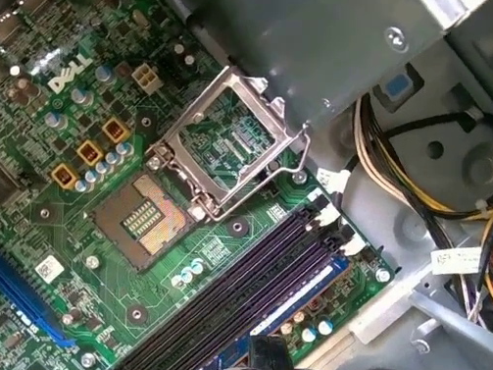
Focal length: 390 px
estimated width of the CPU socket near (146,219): 39 millimetres
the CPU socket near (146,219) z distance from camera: 213 millimetres
